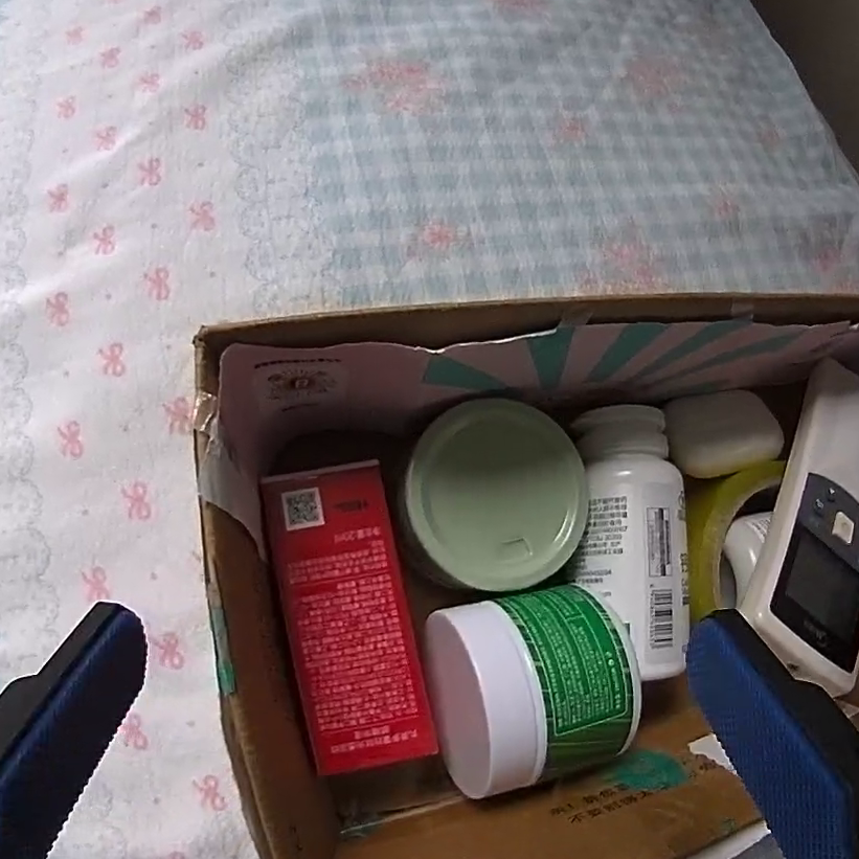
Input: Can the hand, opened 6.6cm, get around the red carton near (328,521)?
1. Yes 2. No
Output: 1.
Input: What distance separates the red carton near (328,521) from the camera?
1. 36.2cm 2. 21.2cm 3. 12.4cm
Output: 2.
